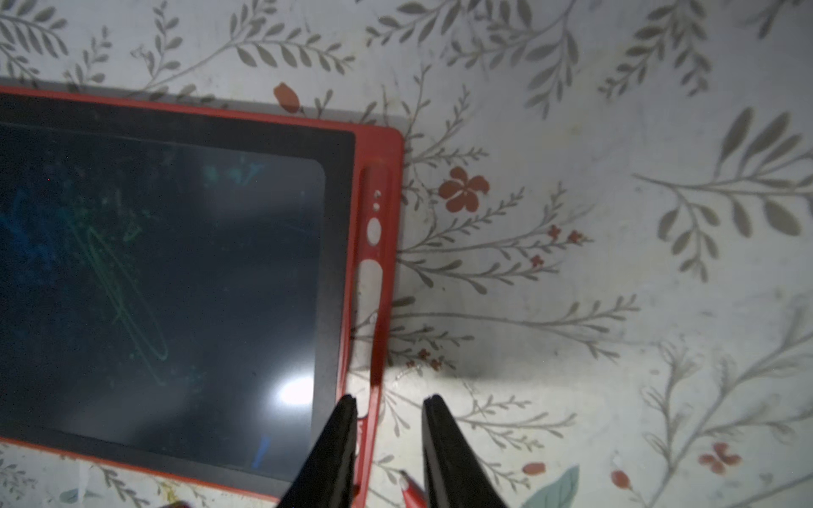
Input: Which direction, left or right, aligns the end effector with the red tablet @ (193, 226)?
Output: left
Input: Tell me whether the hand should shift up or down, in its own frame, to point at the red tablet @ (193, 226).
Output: up
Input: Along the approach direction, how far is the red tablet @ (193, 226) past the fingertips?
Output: 3.0 centimetres
